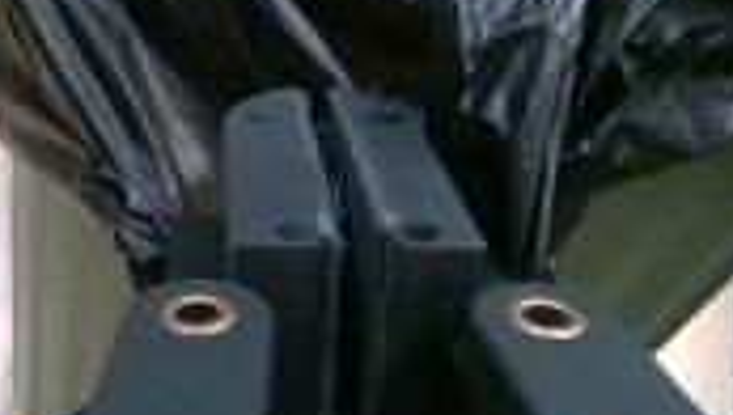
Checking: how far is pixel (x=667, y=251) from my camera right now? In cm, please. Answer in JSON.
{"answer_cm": 18.2}
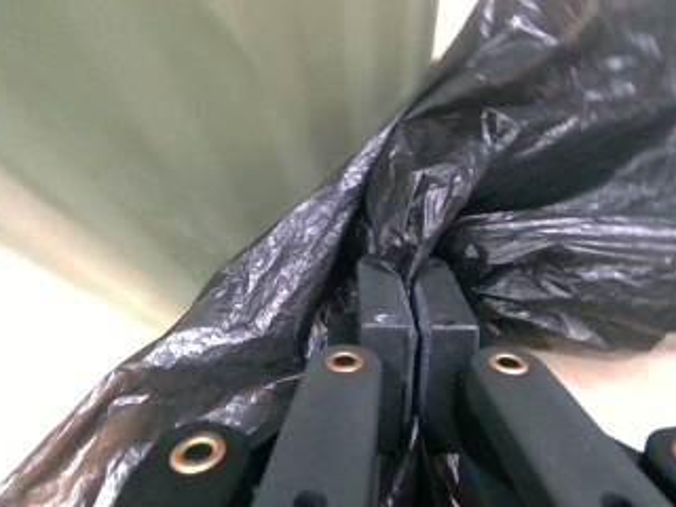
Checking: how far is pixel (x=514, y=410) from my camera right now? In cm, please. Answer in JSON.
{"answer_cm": 6.0}
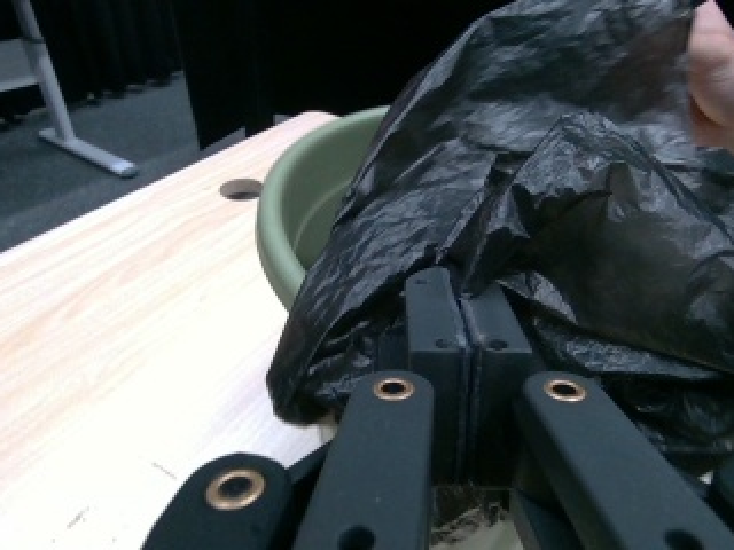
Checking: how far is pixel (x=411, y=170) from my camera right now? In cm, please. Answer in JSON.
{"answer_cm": 14.5}
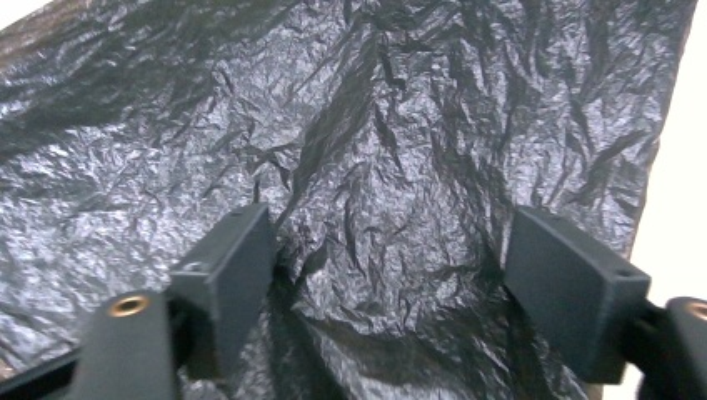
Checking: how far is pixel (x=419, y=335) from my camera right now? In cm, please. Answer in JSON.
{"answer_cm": 11.6}
